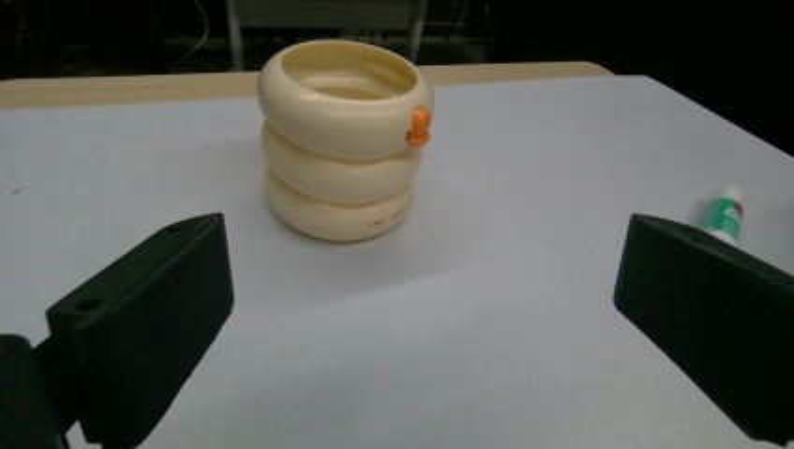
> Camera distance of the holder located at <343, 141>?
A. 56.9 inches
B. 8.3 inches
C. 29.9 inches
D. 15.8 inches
B.
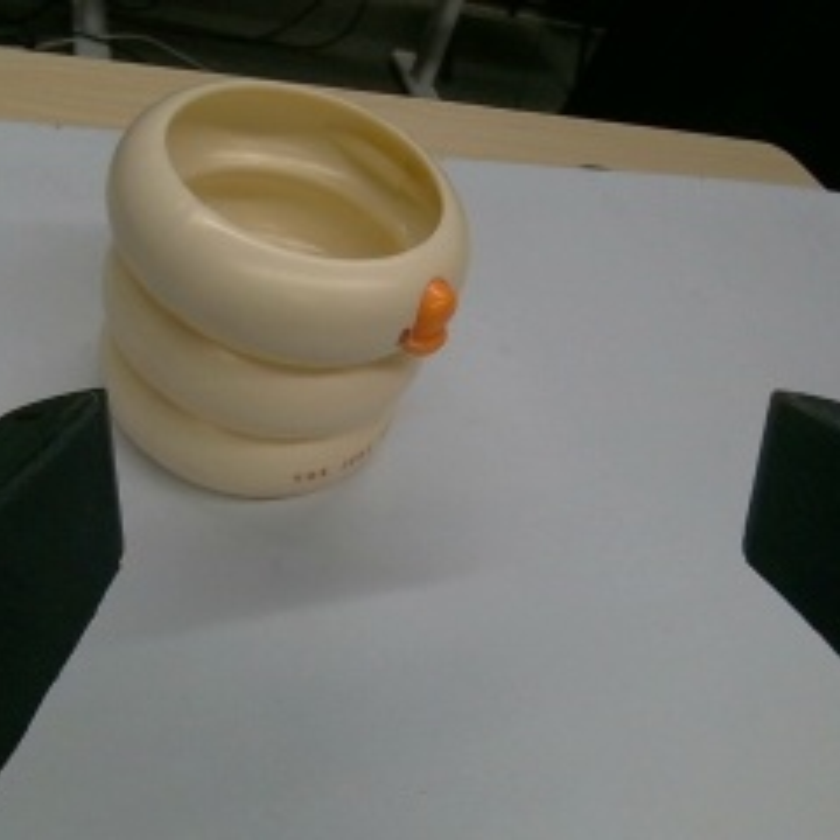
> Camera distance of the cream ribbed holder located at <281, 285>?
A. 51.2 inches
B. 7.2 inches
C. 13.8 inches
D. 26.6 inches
B.
